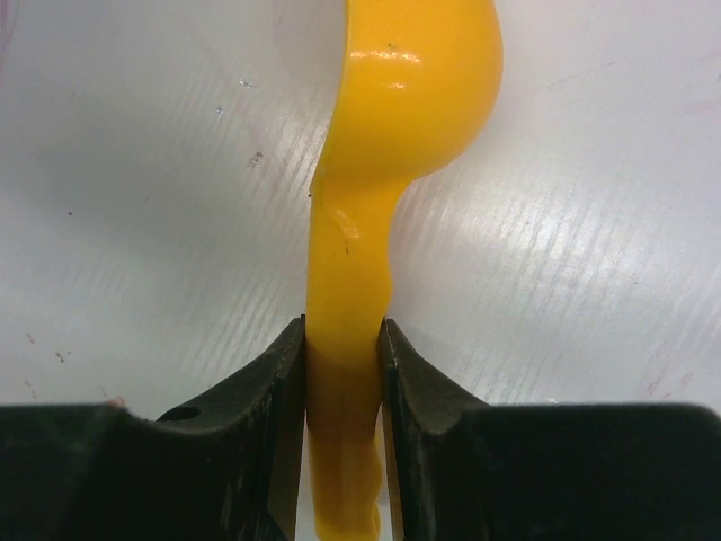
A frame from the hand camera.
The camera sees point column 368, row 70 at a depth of 4.0 inches.
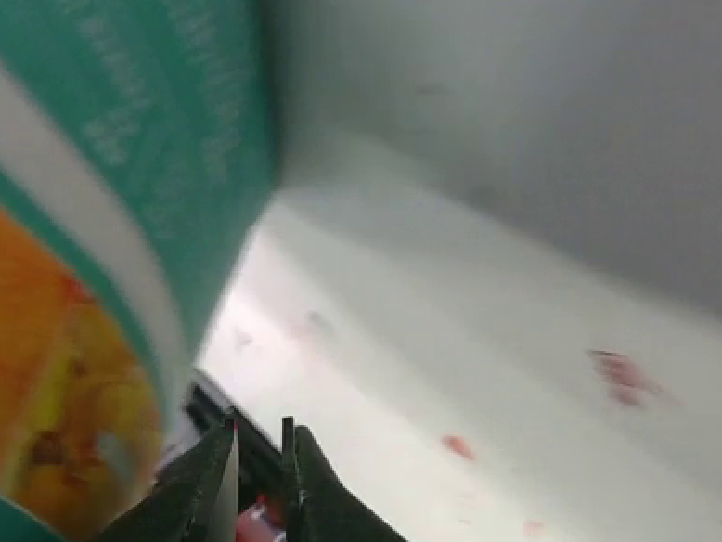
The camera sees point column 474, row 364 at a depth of 8.1 inches.
